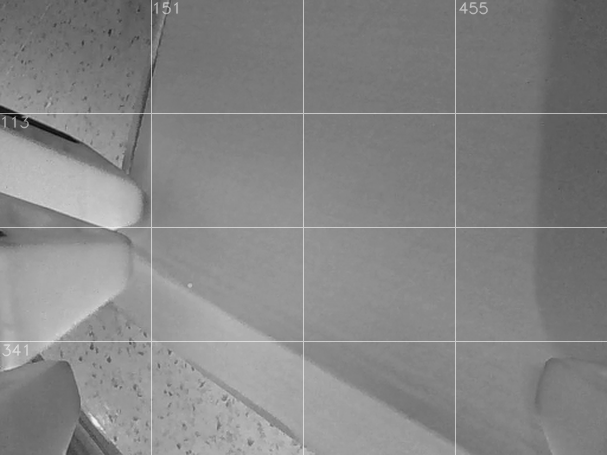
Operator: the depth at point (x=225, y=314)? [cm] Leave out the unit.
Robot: 15.3
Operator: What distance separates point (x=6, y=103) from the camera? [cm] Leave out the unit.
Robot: 32.6
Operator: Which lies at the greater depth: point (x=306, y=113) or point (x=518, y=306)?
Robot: point (x=306, y=113)
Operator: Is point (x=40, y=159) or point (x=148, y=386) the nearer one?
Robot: point (x=40, y=159)
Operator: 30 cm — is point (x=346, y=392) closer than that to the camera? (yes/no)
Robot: yes
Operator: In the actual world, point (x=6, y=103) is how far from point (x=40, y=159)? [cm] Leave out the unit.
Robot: 21.9
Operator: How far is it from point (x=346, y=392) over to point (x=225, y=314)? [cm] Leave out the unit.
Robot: 4.8
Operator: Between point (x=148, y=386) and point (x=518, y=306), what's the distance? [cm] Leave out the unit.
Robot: 17.4
